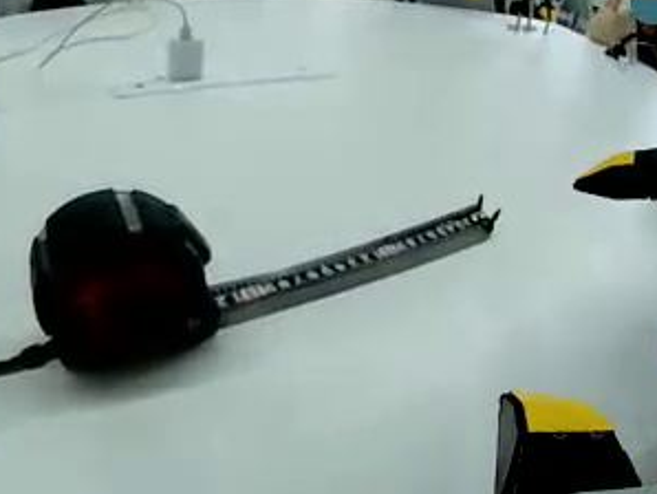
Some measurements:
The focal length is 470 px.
Between the spot at pixel (20, 133) and the spot at pixel (237, 462), which is further from where the shot was taken?
=> The spot at pixel (20, 133)
Figure out the depth difference between the spot at pixel (569, 69) and the closer spot at pixel (254, 124)
=> Approximately 21.0 in
Estimate the camera's range to the spot at pixel (175, 367).
=> Approximately 9.3 in
Who is nearer to the camera, the spot at pixel (486, 18) or the spot at pixel (345, 345)?
=> The spot at pixel (345, 345)
